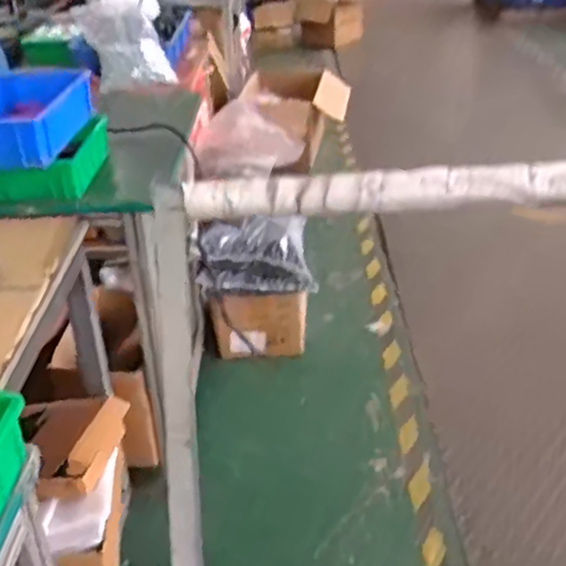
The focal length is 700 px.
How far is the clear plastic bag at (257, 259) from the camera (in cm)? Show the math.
Opposite edges: (196, 281), (315, 281)
Actual size ≈ 31.5 cm
Size in the image = 315 − 196 = 119 px
Distance = focal length × actual size ÷ size in the image = 700 × 31.5 ÷ 119 = 185.3 cm
